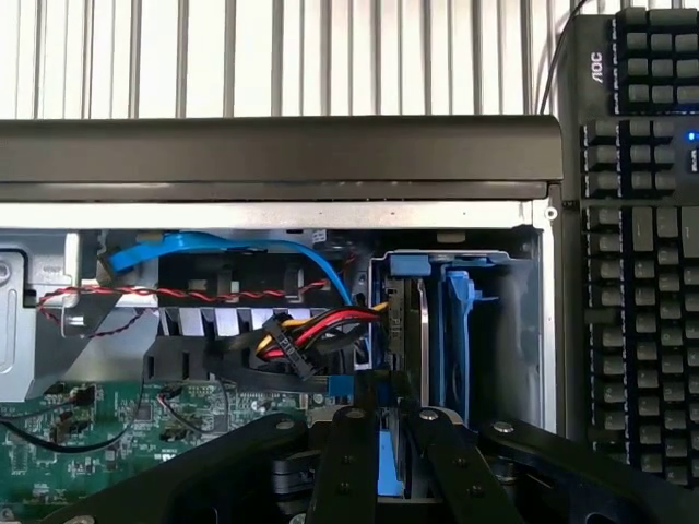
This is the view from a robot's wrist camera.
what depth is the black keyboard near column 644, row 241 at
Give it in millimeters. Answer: approximately 301 mm
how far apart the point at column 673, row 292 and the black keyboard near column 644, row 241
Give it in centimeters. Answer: approximately 4.2 cm
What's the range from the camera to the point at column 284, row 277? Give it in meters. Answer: approximately 0.229 m
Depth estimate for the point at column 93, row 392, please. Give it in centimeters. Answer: approximately 32.1 cm
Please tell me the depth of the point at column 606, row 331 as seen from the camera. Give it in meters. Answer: approximately 0.300 m
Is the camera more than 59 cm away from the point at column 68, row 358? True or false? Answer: false
